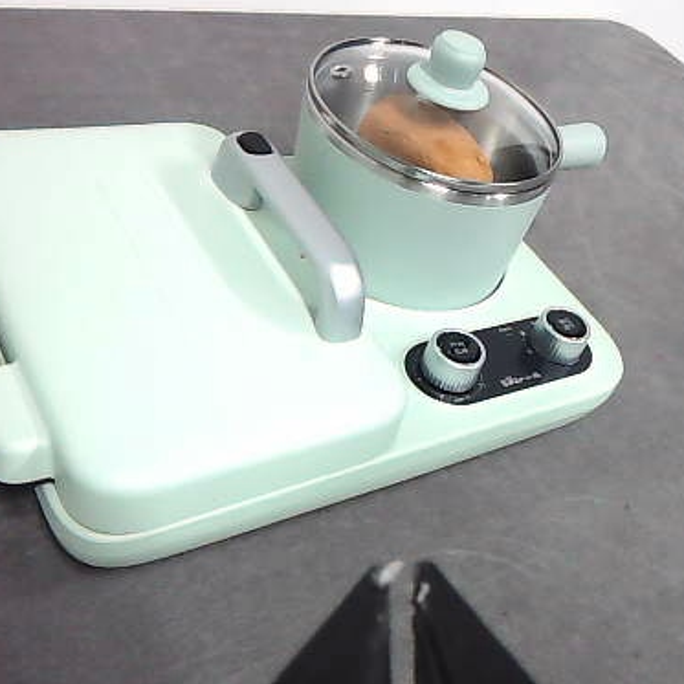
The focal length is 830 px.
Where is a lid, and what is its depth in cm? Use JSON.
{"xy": [428, 116], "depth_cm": 47.3}
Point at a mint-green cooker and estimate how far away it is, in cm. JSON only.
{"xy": [435, 239], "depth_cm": 46.3}
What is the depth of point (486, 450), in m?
0.479
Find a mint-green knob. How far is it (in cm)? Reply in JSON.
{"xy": [448, 79], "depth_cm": 46.5}
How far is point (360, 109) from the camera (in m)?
0.494
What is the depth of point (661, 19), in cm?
117.8
